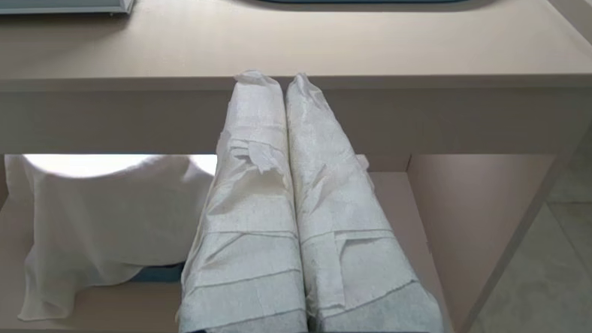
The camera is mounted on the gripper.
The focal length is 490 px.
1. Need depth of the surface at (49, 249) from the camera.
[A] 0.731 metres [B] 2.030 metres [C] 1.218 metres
[A]
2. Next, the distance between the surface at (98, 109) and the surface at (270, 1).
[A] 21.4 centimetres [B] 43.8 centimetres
[A]
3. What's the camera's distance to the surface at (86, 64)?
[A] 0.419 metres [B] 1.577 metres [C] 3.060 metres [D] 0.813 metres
[A]
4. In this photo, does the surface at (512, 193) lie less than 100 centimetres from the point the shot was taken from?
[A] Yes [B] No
[A]
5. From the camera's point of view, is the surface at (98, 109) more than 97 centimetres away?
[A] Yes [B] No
[B]
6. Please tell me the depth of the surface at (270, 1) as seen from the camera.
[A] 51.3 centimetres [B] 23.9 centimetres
[A]
